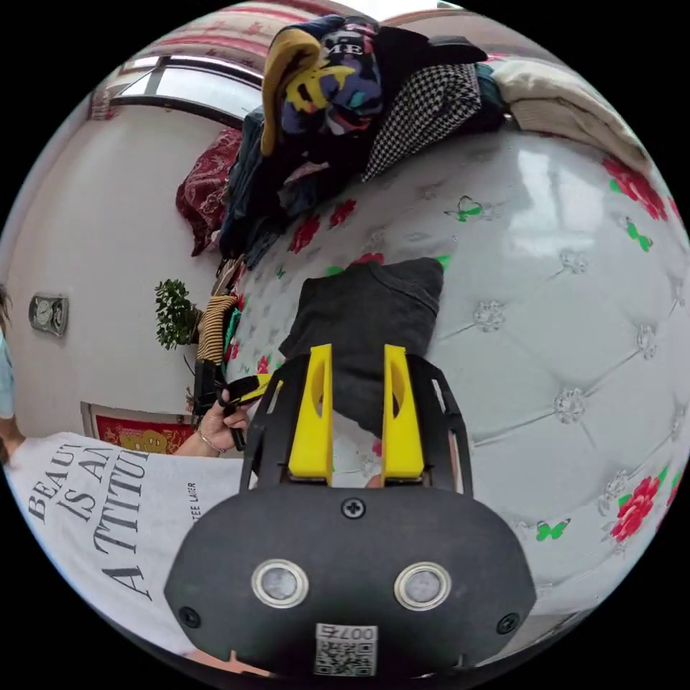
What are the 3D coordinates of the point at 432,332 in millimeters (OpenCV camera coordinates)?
(108, -23, 238)

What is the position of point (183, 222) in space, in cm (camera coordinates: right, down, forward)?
(-146.3, -114.9, 123.2)

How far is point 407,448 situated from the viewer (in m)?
0.064

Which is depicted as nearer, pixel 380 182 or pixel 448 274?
pixel 448 274

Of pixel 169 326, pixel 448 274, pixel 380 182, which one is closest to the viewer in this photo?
pixel 448 274

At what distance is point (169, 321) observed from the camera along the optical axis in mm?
1048

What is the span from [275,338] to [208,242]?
4.887ft

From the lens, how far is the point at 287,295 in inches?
22.51

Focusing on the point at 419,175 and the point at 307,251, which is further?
the point at 307,251

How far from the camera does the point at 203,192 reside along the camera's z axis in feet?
3.157

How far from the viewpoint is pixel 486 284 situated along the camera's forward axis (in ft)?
0.671

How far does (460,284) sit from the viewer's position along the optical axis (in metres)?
0.229

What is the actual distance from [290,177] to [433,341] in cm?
57.7

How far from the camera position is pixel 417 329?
0.232m

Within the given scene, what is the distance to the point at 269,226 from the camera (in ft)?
2.367

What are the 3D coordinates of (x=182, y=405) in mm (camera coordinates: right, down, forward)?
(-1508, 502, 1461)

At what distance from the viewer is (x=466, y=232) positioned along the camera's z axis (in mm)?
229

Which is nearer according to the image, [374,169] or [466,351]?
[466,351]

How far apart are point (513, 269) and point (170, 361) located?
2.099 metres

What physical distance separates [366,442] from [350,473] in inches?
2.54

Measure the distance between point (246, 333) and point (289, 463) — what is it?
83.3cm

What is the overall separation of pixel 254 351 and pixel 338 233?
0.490m

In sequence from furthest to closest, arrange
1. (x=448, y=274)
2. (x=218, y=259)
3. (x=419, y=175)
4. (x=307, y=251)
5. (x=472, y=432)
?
(x=218, y=259)
(x=307, y=251)
(x=419, y=175)
(x=448, y=274)
(x=472, y=432)
